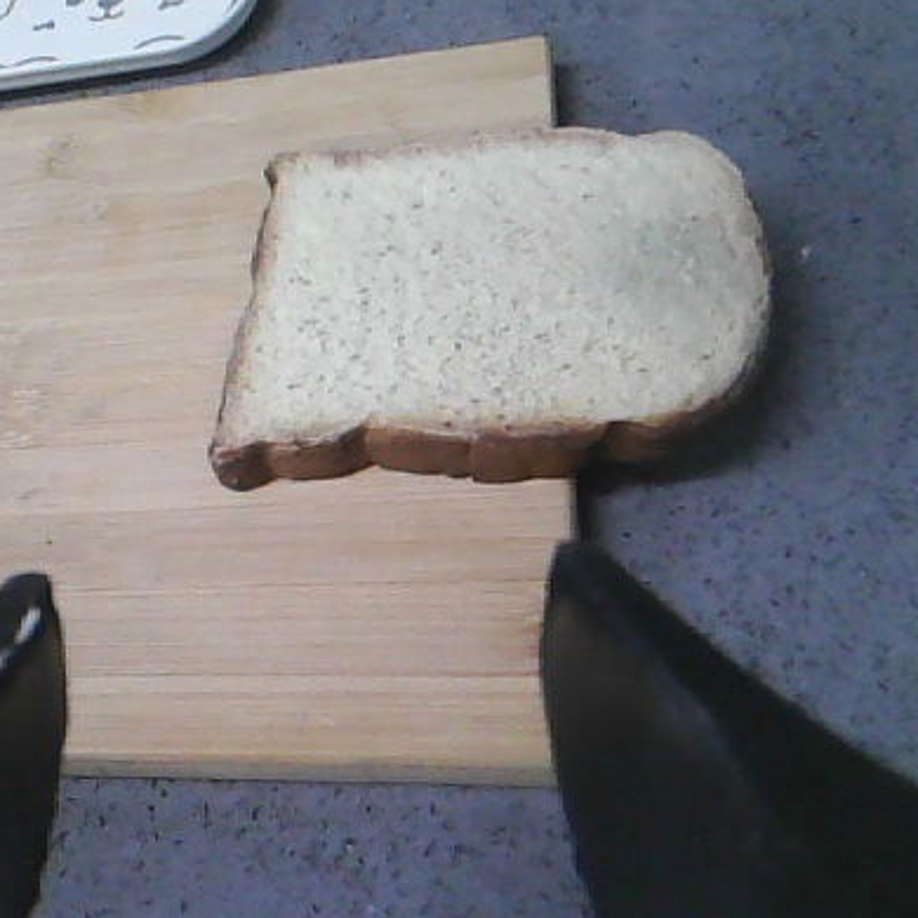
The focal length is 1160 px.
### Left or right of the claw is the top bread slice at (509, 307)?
Right.

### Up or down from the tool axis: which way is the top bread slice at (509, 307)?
Down.

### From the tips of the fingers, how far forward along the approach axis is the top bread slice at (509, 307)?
18.5 centimetres.

